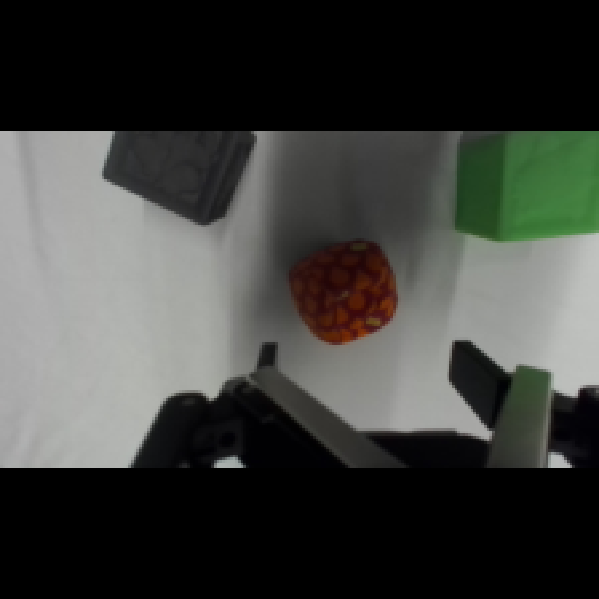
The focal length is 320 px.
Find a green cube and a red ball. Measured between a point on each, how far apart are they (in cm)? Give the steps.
Green cube: pixel (528, 180), depth ≈ 17.0 cm
Red ball: pixel (346, 292), depth ≈ 18.8 cm
Offset in the image plane ≈ 11.0 cm
Depth offset = 18.8 − 17.0 = 1.8 cm
Straight-line distance = √(offset in the image plane² + depth offset²) = √(11.0² + 1.8²) = 11.1 cm
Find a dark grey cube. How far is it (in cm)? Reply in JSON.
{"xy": [180, 167], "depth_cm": 16.2}
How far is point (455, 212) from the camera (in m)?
0.22
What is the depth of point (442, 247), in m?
0.23
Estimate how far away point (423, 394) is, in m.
0.26
